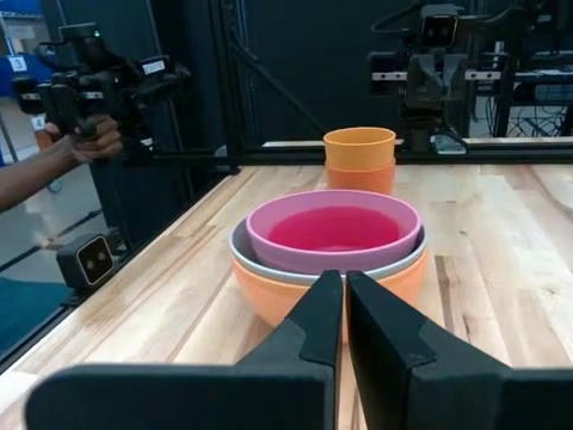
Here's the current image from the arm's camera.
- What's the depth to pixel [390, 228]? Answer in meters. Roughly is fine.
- 0.36 meters
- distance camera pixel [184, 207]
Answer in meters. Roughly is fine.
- 0.63 meters
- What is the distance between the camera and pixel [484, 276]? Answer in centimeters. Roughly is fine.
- 38 centimeters
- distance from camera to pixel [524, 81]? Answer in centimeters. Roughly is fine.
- 230 centimeters
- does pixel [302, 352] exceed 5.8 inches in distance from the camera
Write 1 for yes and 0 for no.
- 0
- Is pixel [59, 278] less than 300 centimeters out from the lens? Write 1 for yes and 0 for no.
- 1
